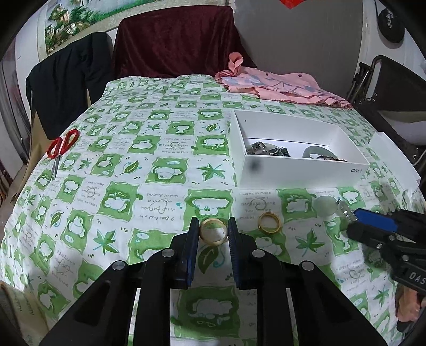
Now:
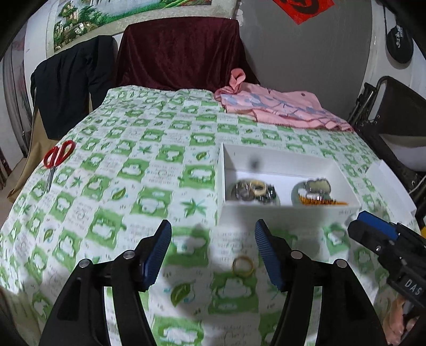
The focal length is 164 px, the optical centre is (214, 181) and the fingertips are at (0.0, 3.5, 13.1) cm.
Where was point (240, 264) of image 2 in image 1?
[266, 221]
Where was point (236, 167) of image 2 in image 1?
[247, 134]
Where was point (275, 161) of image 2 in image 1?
[285, 127]
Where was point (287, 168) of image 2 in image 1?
[296, 135]
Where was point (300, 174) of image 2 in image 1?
[309, 140]
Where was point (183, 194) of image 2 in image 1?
[199, 160]
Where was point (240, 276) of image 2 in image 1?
[268, 234]
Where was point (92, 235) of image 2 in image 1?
[105, 210]
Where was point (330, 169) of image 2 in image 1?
[337, 134]
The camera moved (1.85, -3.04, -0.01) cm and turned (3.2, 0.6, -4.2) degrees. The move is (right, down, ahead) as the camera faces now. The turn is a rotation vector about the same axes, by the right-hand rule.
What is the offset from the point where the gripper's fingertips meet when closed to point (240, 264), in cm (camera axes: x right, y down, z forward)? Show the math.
Same point in image 1: (266, 221)
Lens distortion: too large to triangulate
Depth by eye ≈ 14.0 cm
Right of the camera ≈ 2.5 cm
Down from the camera ≈ 7.8 cm
Offset = (right, down, depth) - fingertips = (2.5, 7.8, 14.0) - (0.0, 3.5, 13.1) = (2.5, 4.3, 0.9) cm
Between the fingers? no
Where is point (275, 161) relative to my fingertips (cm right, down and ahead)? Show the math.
Same point in image 1: (285, 127)
Lens distortion: too large to triangulate
Depth by eye ≈ 21.8 cm
Right of the camera ≈ 8.6 cm
Down from the camera ≈ -2.8 cm
Offset = (right, down, depth) - fingertips = (8.6, -2.8, 21.8) - (0.0, 3.5, 13.1) = (8.6, -6.3, 8.7) cm
Between the fingers? no
